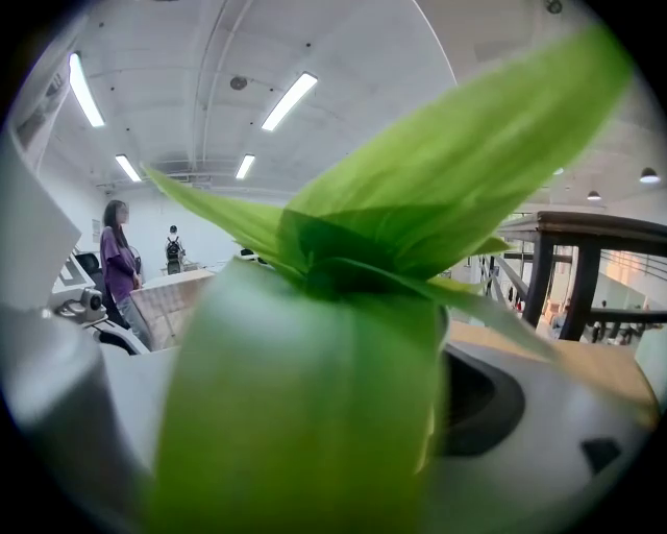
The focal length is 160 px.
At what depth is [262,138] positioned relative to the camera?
2.982 meters

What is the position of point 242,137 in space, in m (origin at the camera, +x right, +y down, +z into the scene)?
(-2.290, -2.965, 2.721)

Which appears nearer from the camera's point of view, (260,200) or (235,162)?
(235,162)

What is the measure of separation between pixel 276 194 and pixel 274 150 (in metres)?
1.526

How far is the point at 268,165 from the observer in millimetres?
4313

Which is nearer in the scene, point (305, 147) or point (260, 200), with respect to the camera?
point (305, 147)

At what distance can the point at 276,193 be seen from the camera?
4.879m

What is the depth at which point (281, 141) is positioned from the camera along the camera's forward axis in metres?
3.292

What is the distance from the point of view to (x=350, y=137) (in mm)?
3503

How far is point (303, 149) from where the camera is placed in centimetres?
387.9

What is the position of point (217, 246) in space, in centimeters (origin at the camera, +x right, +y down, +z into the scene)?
(-350.6, -48.6, 380.0)

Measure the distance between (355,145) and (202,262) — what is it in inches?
214.18

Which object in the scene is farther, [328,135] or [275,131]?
[328,135]

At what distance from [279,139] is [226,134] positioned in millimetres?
1288

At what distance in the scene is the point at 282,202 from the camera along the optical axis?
5128 millimetres

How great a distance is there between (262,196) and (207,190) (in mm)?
1669

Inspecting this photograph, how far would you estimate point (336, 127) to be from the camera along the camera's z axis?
121.12 inches

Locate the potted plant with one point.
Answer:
(312, 396)
